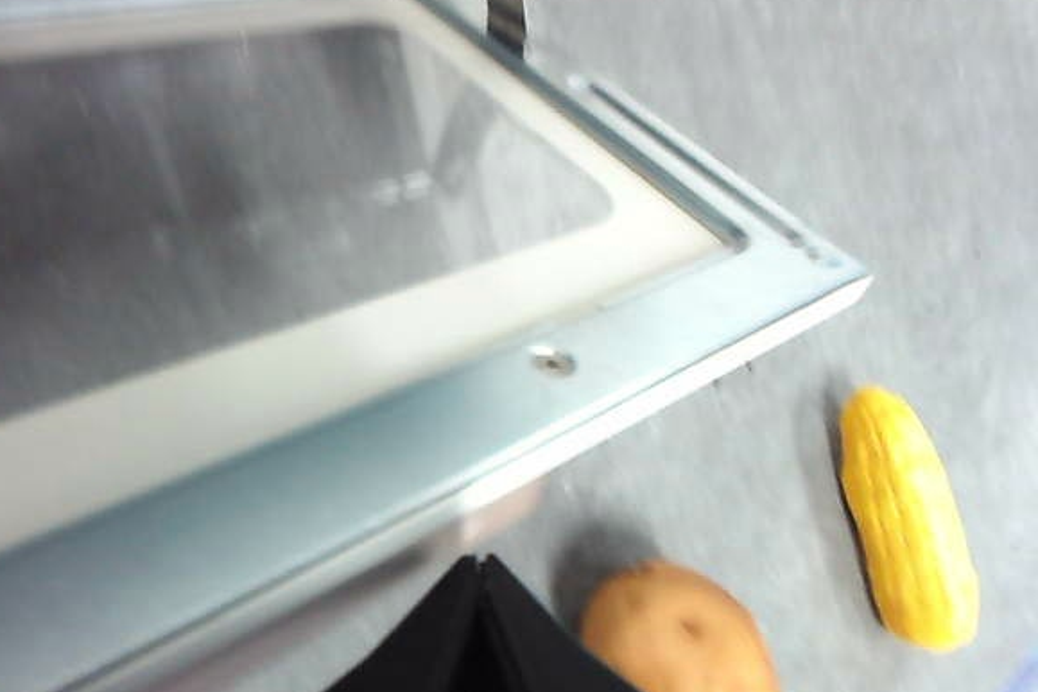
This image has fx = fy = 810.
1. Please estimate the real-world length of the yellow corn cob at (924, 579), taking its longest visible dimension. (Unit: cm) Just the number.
13.3
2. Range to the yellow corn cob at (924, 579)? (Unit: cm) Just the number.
38.7
